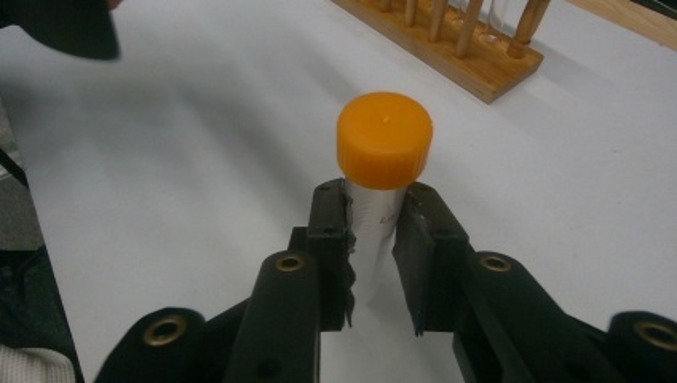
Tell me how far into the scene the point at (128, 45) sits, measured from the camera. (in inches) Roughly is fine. Roughly 13 inches from the viewpoint.
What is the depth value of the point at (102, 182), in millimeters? Its depth is about 240 millimeters.
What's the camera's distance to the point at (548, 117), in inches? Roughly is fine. Maybe 11 inches.
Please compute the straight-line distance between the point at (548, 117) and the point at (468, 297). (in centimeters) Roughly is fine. Roughly 26 centimeters in a straight line.
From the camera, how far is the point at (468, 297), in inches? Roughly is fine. The camera is 3 inches from the point at (468, 297).
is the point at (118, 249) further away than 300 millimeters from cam no
